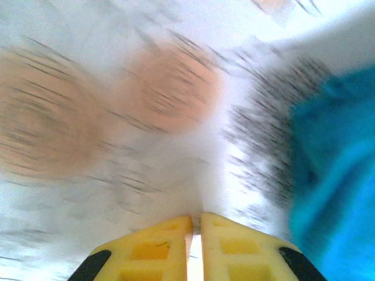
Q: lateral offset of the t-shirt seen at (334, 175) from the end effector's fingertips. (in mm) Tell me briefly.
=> About 46 mm right.
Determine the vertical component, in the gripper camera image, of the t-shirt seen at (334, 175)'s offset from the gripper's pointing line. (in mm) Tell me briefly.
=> That's 29 mm up, gripper frame.
